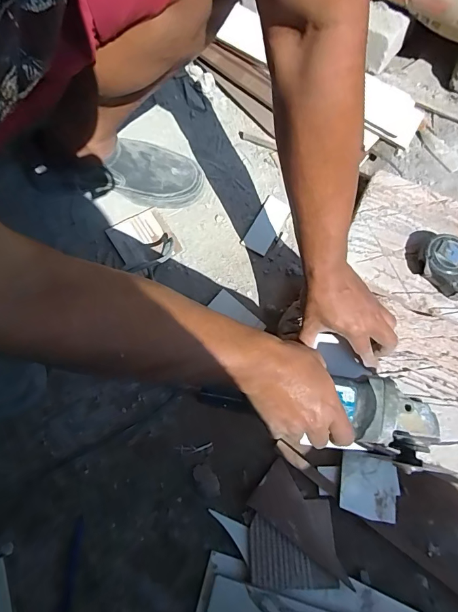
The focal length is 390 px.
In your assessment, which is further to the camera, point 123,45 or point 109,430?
point 109,430

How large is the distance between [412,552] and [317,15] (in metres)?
0.61

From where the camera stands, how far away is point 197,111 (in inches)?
28.14

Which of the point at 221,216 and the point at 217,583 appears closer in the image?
the point at 217,583

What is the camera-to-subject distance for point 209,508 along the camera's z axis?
0.52 m

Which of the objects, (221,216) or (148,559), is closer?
(148,559)

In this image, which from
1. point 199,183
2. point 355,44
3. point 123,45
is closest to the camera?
point 355,44

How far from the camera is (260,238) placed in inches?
25.56

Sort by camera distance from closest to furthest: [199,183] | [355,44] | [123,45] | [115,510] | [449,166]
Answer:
[355,44] → [123,45] → [115,510] → [199,183] → [449,166]

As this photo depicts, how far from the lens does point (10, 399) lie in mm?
520

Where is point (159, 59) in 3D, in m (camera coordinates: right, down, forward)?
(-0.064, -0.226, 0.355)

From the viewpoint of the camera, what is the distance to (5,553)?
0.49 meters

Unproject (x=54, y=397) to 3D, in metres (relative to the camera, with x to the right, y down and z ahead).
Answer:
(-0.246, 0.129, 0.545)

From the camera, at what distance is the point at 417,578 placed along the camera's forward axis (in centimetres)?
50.1

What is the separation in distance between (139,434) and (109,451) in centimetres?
4.5

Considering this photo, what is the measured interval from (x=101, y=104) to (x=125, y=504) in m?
0.51

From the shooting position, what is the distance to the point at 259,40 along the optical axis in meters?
1.03

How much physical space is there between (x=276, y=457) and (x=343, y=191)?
0.37m

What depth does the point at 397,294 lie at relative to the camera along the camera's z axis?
0.56 m

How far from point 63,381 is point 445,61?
2.988 feet

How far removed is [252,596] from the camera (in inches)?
18.11

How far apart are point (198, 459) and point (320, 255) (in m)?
0.33

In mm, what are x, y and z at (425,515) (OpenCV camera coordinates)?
(267, 284, 524)
